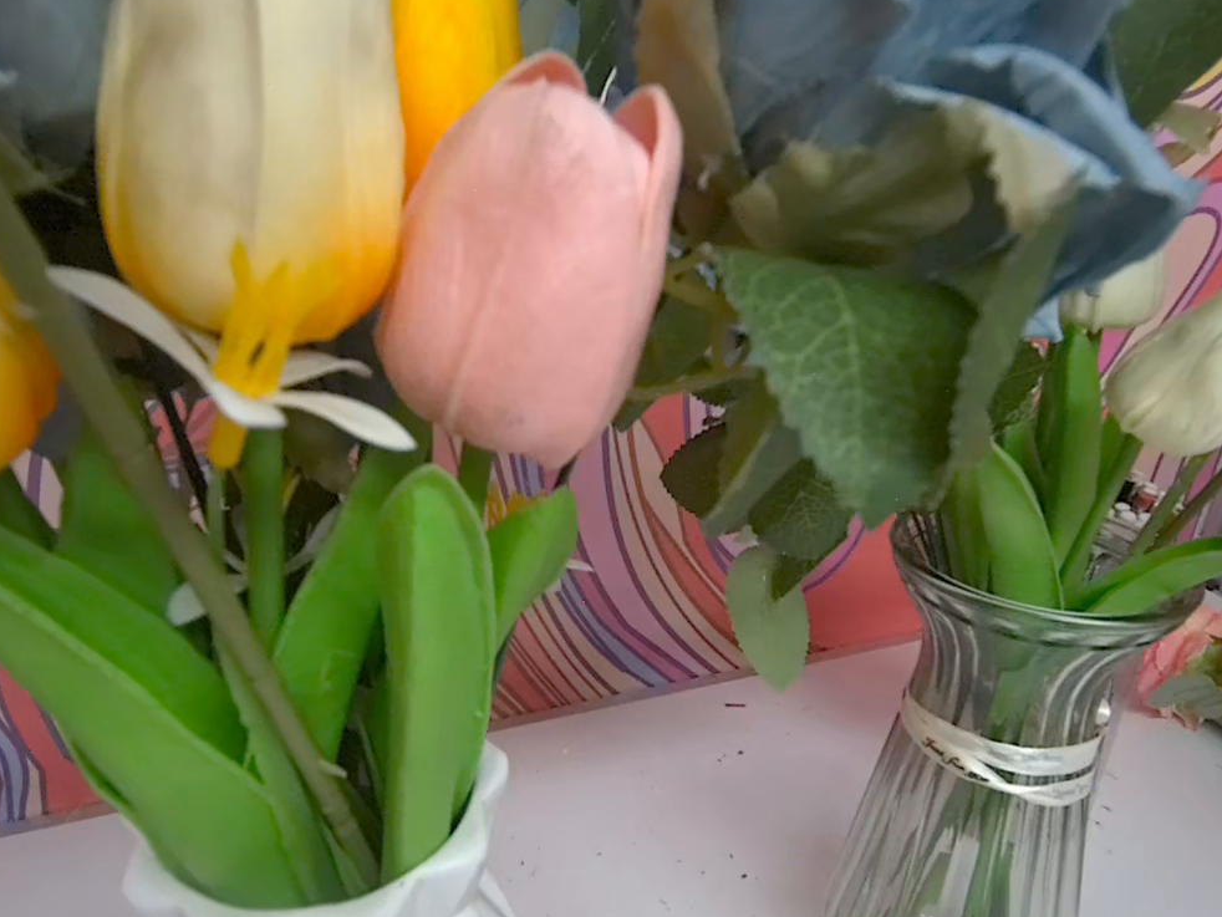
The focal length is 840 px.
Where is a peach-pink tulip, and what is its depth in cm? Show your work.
Pixel: (534, 242)
Edges: (405, 212), (658, 294)
Size in the image = √((658 − 405)² + (294 − 212)²) = 266 px
Physical size ≈ 3.1 cm
Distance from the camera = focal length × physical size / size in the image = 840 × 3.1 / 266 = 9.8 cm
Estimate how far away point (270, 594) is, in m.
0.118
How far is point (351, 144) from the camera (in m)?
0.088
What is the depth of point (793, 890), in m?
0.442
